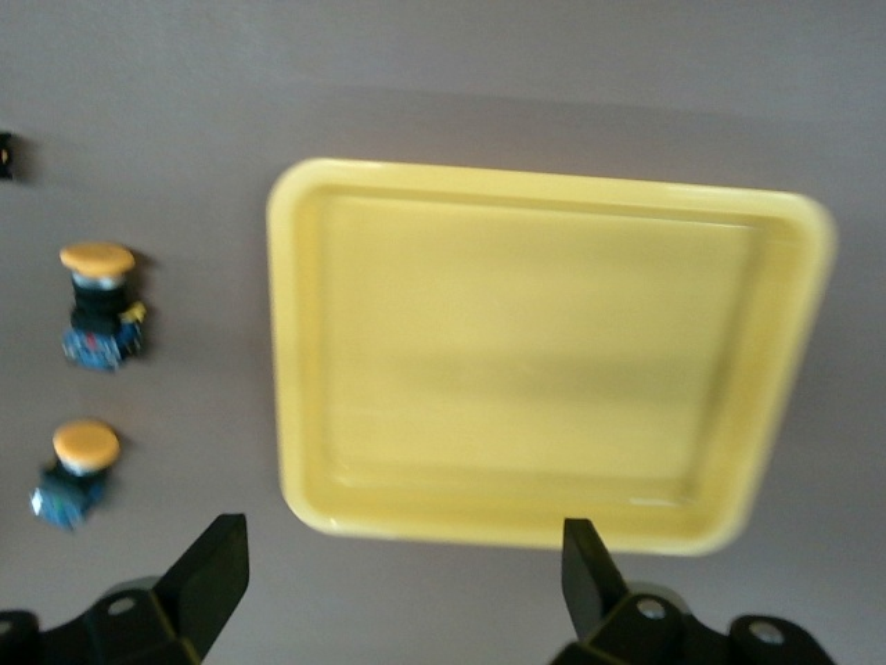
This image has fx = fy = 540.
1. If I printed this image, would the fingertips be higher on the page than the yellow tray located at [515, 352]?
No.
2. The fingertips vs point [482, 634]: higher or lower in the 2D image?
The fingertips are higher in the 2D image.
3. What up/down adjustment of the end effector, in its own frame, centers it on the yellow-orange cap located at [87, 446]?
It's 46 mm down.
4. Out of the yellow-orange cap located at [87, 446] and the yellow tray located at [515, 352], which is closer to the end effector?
That's the yellow tray.
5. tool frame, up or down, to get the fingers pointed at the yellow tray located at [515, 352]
It's up.
